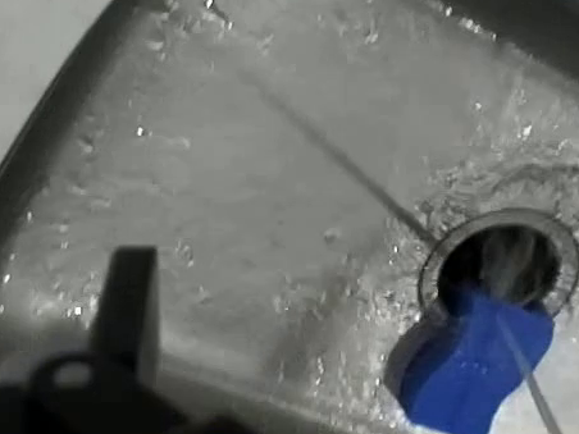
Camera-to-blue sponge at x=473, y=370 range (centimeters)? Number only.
69.5
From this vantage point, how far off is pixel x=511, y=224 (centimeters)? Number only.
65.3
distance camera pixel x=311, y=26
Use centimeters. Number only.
52.5
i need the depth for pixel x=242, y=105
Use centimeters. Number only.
55.3
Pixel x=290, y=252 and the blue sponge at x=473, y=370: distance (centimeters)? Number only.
17.1
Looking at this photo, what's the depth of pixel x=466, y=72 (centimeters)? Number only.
56.2
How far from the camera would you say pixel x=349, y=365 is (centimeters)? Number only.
69.9
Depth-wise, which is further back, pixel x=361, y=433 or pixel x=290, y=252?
pixel x=361, y=433
